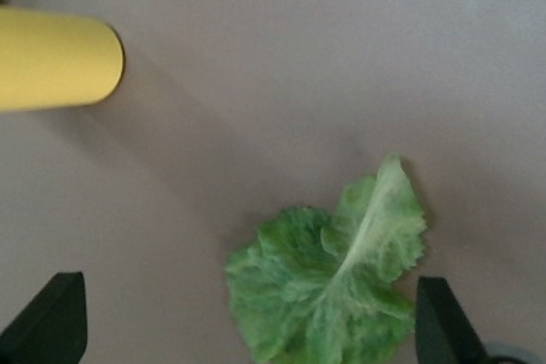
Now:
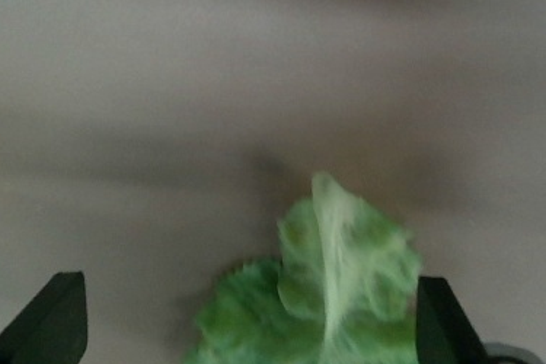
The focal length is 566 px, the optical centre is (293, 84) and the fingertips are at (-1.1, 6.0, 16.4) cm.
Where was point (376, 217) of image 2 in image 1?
[411, 199]
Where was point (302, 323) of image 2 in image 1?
[324, 260]
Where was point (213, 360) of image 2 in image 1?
[254, 258]
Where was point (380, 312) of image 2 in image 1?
[381, 273]
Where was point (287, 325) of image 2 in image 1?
[314, 258]
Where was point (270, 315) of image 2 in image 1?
[304, 248]
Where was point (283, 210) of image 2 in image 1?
[349, 180]
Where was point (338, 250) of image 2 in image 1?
[379, 207]
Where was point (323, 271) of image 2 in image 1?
[359, 225]
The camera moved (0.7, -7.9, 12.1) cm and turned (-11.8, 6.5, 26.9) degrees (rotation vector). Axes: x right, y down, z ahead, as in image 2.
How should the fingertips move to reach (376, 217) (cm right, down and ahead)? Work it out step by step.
Match in image 1: (411, 199)
Lens distortion: small
Without the rotation = (411, 199) rotated by (11.8, -6.5, -26.9) degrees = (358, 35)
Shift in y = 35 - 217 = -182 px
Pixels from centre = 35 - 84 = -49 px
Depth = (focal length × move down - pixels from centre × move ahead) / shift = (566 × (-7.9) - (-49) × 12.1) / (-182) = (-4471.4 - (-592.9)) / (-182) = -3878.5 / (-182) = 21.3 cm
Right of the camera = (x - centre x) × depth / focal length = (376 - 293) × 21.3 / 566 = 3.1 cm
Down from the camera = (y - centre y) × depth / focal length = (217 - 84) × 21.3 / 566 = 5.0 cm
From the fingertips = (right, down, depth) - fingertips = (3.1, 5.0, 21.3) - (-1.1, 6.0, 16.4) = (4.2, -1.0, 4.9) cm
If I closed now, would that point be between the fingertips? no
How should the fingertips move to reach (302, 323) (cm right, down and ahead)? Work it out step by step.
Match in image 1: (324, 260)
Lens distortion: small
Without the rotation = (324, 260) rotated by (11.8, -6.5, -26.9) degrees = (309, 125)
Shift in y = 125 - 323 = -198 px
Pixels from centre = 125 - 84 = 41 px
Depth = (focal length × move down - pixels from centre × move ahead) / shift = (566 × (-7.9) - 41 × 12.1) / (-198) = (-4471.4 - 496.1) / (-198) = -4967.5 / (-198) = 25.1 cm
Right of the camera = (x - centre x) × depth / focal length = (302 - 293) × 25.1 / 566 = 0.4 cm
Down from the camera = (y - centre y) × depth / focal length = (323 - 84) × 25.1 / 566 = 10.6 cm
From the fingertips = (right, down, depth) - fingertips = (0.4, 10.6, 25.1) - (-1.1, 6.0, 16.4) = (1.5, 4.6, 8.7) cm
If I closed now, would that point be between the fingertips? no
